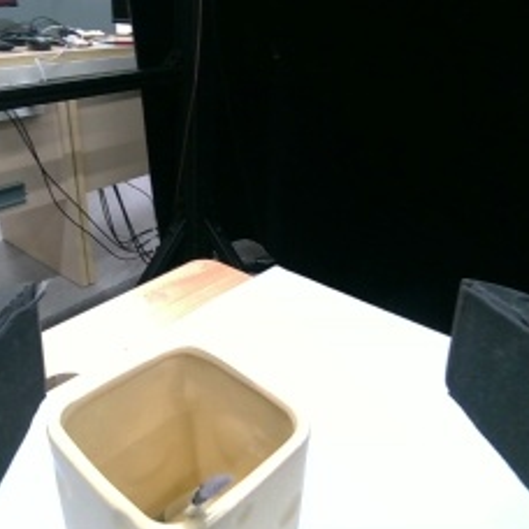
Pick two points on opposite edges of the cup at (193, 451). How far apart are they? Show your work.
Actual span ≈ 9.2 cm
Edges: (52, 451), (307, 451)
Span in pixels = 307 - 52 = 255 px
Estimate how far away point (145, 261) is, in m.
1.867
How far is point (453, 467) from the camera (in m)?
0.301
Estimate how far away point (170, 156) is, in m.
1.348
